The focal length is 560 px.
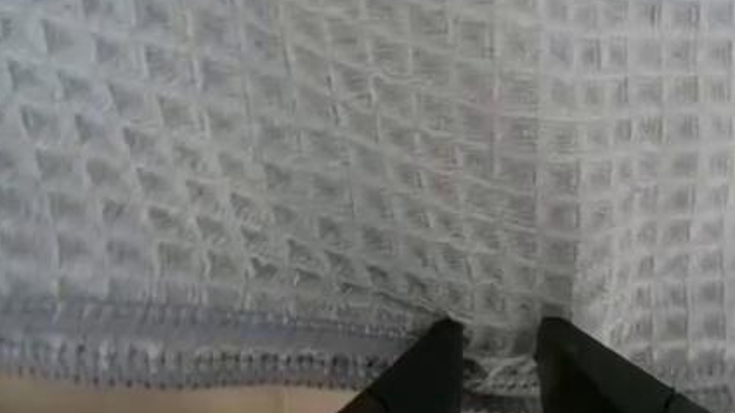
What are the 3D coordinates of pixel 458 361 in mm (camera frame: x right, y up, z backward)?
(14, -25, -86)

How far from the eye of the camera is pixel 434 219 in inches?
3.79

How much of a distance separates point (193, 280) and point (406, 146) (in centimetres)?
4.2

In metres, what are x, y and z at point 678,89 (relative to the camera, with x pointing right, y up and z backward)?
(0.055, 0.021, -0.095)

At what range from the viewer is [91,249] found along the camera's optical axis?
95 millimetres

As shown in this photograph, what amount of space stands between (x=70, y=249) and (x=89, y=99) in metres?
0.024

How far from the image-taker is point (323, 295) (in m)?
0.100

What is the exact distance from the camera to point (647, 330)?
0.104 m

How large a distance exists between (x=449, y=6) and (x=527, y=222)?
0.038 m

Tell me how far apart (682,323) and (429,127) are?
65 mm

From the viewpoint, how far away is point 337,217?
0.319 ft

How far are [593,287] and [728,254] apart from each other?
0.098 ft

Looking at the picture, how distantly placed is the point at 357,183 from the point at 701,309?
0.073 meters

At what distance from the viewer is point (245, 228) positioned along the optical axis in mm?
97

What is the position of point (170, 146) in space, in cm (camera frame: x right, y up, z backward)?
(-3.0, 0.9, -9.3)

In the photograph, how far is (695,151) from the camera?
9.8cm

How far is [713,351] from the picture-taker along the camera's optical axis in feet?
0.345

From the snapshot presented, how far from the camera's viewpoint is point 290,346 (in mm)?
99
